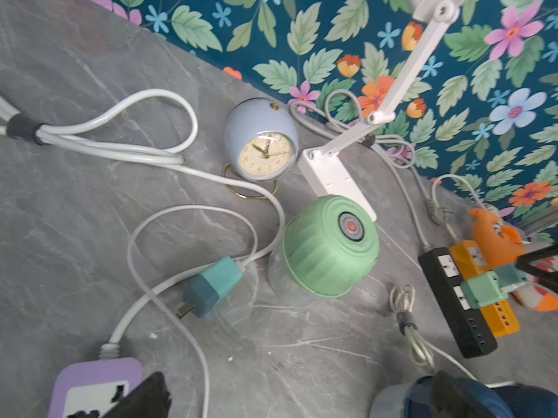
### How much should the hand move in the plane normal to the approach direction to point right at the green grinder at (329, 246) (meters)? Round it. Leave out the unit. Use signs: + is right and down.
(0.02, 0.02)

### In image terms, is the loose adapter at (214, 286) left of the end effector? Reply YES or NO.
YES

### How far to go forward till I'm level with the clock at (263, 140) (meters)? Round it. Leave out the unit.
0.24

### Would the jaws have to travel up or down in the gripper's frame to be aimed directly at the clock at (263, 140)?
up

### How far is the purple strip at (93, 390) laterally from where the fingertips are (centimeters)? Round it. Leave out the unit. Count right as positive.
-14

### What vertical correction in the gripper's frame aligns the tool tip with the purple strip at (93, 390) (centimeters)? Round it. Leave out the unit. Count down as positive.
8

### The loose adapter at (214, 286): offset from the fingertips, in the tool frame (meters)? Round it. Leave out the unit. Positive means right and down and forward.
(-0.08, 0.05, 0.13)

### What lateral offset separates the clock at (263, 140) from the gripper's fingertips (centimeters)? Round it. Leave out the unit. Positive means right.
-4

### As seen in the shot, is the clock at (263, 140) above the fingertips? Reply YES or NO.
YES

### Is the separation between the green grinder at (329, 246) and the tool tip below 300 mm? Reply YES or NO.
YES

